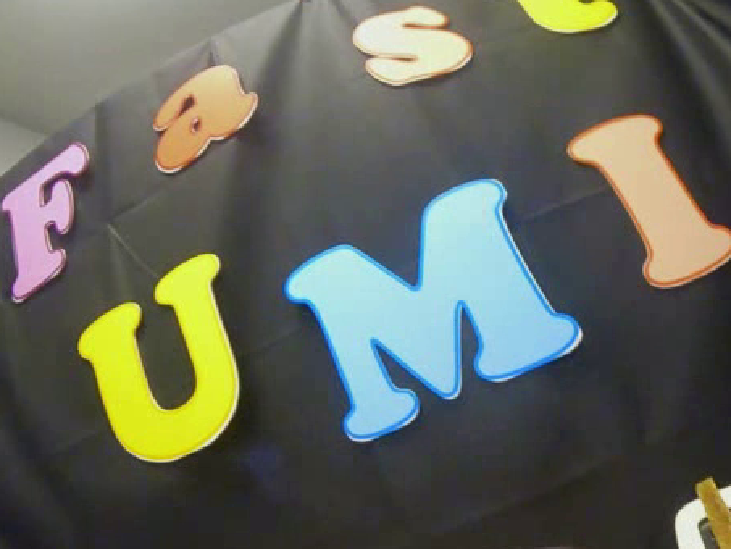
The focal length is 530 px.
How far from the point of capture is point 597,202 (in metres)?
0.67

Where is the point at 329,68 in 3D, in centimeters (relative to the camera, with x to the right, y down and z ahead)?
(-7.8, -42.2, 86.8)

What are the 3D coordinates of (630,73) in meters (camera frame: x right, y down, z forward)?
(0.412, -0.410, 0.736)

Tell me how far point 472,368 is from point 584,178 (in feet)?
1.15

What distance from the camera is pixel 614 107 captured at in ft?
2.36

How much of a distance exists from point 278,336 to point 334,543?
336 millimetres

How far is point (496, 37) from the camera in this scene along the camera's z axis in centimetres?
82.2

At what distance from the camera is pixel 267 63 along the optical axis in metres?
0.91

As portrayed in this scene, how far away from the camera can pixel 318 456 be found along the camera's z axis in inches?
25.86

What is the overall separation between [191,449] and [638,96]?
925mm

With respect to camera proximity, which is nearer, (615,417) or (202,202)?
(615,417)

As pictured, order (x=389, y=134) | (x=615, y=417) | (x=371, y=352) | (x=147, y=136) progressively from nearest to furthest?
(x=615, y=417)
(x=371, y=352)
(x=389, y=134)
(x=147, y=136)

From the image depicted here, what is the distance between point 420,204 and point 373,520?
50.0 cm

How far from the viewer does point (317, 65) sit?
2.883 feet

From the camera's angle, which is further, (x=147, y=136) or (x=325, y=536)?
(x=147, y=136)

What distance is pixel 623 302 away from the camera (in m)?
0.62

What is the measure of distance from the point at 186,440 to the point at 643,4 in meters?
1.18

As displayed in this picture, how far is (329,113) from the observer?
2.712 ft

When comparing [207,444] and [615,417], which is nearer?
[615,417]

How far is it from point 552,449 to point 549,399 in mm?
73

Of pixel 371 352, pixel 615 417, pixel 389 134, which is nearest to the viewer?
pixel 615 417

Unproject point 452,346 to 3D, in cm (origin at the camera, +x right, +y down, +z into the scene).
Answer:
(11.2, 10.4, 65.2)

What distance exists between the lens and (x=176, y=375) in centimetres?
73.5
